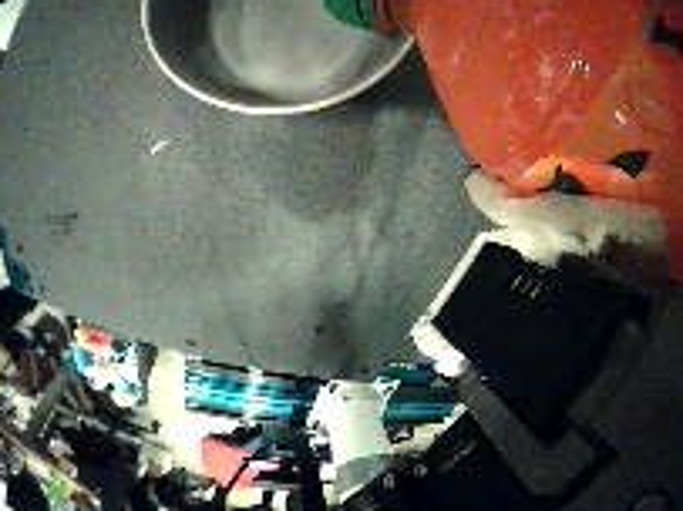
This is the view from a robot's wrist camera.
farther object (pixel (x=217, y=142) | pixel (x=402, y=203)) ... pixel (x=402, y=203)
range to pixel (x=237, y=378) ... 38.7 cm
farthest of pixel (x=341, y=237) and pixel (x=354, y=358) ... pixel (x=354, y=358)
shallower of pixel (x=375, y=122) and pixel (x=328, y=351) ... pixel (x=375, y=122)
